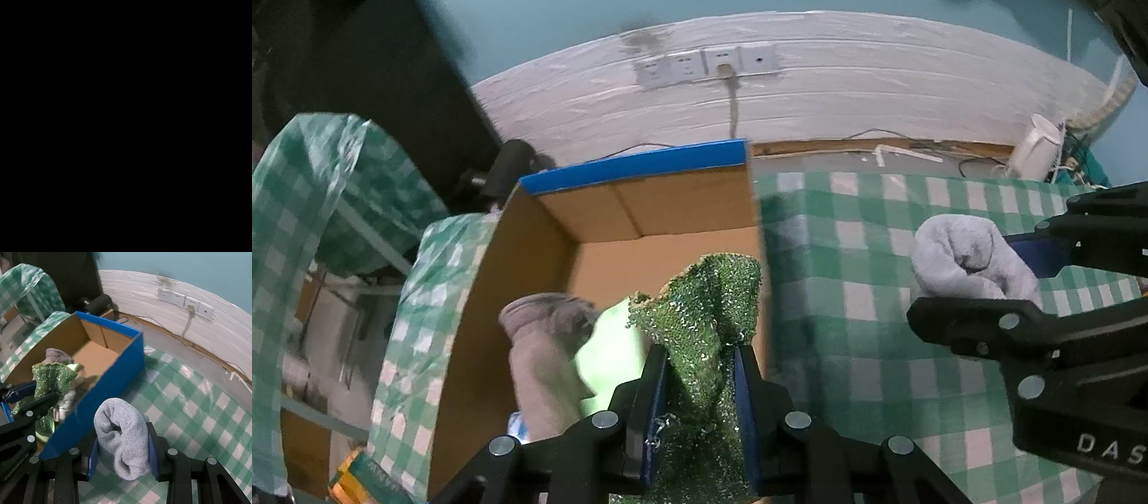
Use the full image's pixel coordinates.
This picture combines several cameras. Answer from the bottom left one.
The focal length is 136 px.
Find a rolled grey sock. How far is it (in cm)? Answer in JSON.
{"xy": [126, 434], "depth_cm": 8.8}
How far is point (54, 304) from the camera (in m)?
0.535
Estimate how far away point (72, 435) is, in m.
0.218
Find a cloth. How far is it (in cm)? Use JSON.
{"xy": [51, 379], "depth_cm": 13.8}
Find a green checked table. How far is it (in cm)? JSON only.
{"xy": [216, 425], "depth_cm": 24.7}
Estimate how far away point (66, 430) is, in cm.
19.1
